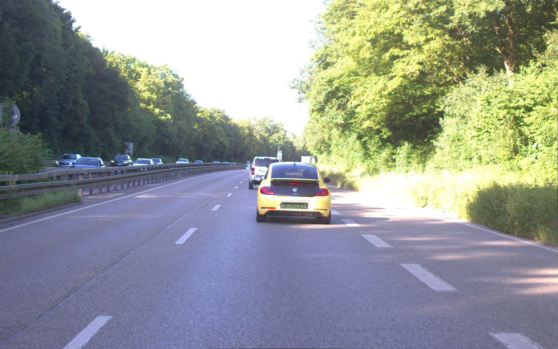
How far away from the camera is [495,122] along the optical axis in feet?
138

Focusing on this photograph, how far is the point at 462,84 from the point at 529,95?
35.4 feet

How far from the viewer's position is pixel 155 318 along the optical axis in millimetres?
9344

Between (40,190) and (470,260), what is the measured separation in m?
13.3

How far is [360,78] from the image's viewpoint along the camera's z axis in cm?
5568

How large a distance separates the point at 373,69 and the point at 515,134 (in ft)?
51.1

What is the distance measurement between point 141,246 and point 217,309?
6.58m

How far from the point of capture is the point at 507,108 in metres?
41.2

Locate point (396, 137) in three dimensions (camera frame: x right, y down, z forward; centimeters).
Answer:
(950, -263, 7908)

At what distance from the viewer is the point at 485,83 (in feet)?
161

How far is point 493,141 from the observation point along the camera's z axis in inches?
1661

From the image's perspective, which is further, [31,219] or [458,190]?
[458,190]

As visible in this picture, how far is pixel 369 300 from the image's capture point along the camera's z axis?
35.6 feet

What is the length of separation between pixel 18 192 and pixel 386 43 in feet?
114

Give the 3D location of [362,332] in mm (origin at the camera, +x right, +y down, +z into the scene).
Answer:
(764, 1430, 8882)

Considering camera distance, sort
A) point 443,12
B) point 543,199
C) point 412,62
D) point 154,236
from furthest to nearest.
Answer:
1. point 412,62
2. point 443,12
3. point 543,199
4. point 154,236

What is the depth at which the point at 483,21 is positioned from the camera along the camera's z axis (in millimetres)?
45414

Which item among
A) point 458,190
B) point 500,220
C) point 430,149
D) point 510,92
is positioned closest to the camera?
point 500,220

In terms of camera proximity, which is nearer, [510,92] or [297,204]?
[297,204]

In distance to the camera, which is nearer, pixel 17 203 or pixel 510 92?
pixel 17 203

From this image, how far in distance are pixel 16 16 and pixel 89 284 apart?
64749 millimetres

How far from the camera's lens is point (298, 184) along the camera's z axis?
2257 centimetres

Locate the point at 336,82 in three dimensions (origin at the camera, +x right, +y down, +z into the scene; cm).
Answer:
(366, -544, 6162)
